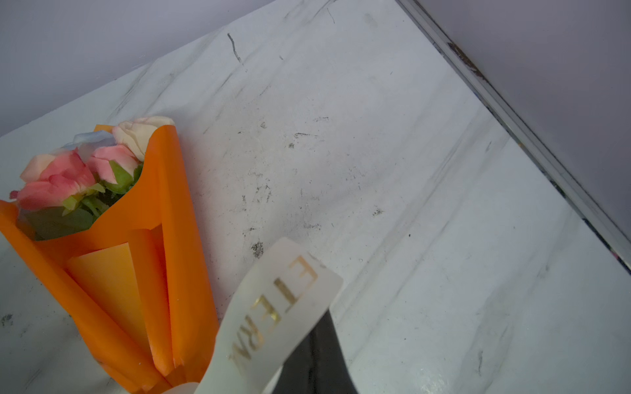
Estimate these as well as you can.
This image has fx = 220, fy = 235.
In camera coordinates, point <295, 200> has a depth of 29 cm.
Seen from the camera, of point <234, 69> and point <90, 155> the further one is point <234, 69>.
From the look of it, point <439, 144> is 29 cm from the camera.
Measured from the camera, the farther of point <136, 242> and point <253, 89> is point <253, 89>.
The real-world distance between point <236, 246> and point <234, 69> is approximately 27 cm.
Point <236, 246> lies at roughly 28 cm from the camera.
